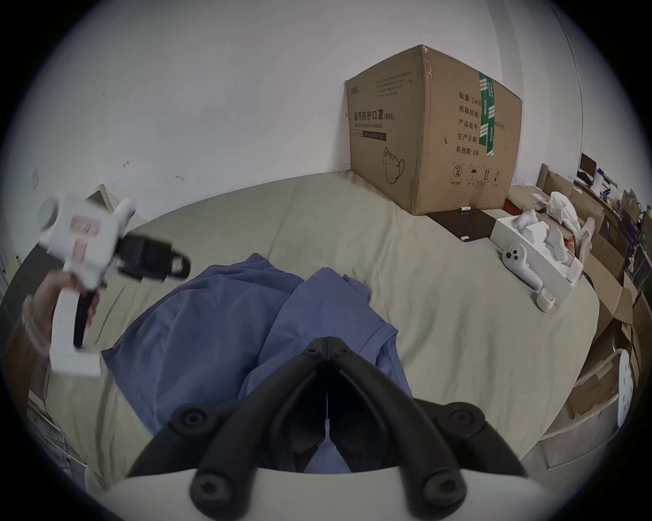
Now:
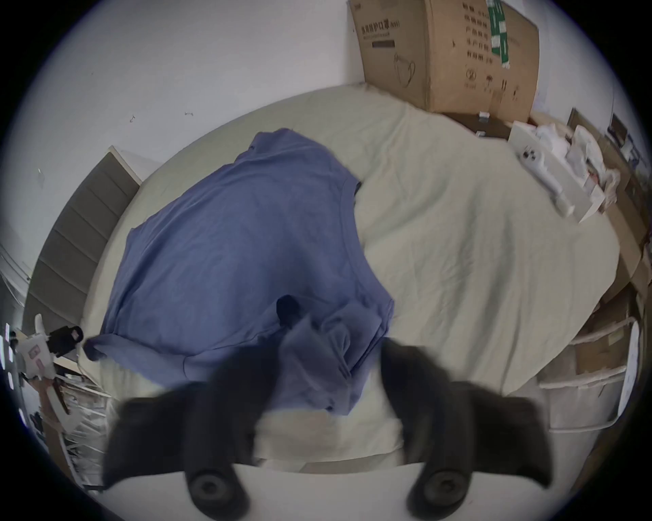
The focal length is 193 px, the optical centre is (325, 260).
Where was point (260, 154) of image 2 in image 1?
[246, 265]
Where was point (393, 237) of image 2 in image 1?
hidden
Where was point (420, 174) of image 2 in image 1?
[409, 308]
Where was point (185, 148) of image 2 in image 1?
[170, 213]
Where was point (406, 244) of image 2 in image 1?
hidden
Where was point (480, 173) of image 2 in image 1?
[465, 294]
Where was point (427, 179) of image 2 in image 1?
[416, 314]
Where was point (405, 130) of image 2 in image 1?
[393, 244]
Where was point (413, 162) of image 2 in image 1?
[402, 292]
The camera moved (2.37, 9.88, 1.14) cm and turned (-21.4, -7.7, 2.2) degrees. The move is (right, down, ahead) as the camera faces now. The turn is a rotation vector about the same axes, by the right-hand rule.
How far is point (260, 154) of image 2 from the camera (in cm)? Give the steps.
Match in image 1: (246, 265)
Lens distortion: too large to triangulate
Depth ≈ 34.9 cm
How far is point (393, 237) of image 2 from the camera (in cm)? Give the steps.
Match in image 1: hidden, so can't triangulate
Depth ≈ 21.4 cm
